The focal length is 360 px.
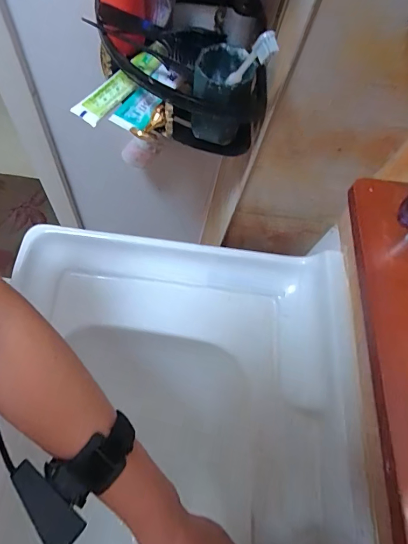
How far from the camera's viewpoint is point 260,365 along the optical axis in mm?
563

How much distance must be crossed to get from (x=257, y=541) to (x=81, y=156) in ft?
3.066

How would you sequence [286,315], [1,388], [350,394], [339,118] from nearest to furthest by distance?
[1,388] < [339,118] < [350,394] < [286,315]

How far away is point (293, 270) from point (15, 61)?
21.72 inches

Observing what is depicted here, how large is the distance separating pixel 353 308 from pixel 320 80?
30.9cm

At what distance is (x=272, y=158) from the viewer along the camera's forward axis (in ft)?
1.460

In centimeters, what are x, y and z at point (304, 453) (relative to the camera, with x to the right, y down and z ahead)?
(12.4, 22.6, 51.6)

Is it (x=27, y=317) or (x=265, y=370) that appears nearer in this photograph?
(x=27, y=317)

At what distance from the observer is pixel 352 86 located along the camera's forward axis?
1.141ft

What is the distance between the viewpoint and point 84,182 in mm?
1062

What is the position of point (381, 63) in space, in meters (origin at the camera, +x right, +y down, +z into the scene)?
(0.160, -0.191, 0.323)

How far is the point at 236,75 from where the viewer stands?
33.1cm

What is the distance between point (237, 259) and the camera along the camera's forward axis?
56.5cm

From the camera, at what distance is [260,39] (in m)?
0.269

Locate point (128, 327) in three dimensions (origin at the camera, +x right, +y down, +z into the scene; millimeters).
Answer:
(-116, 80, 555)

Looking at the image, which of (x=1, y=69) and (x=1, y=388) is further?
(x=1, y=69)

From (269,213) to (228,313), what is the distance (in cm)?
16.7

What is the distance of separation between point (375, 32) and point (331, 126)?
107 millimetres

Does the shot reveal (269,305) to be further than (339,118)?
Yes

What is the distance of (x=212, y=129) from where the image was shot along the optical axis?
40.4cm

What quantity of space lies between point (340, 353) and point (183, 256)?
0.254 meters

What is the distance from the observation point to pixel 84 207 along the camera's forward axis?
1114 millimetres

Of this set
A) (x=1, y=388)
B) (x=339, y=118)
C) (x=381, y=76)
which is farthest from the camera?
(x=339, y=118)
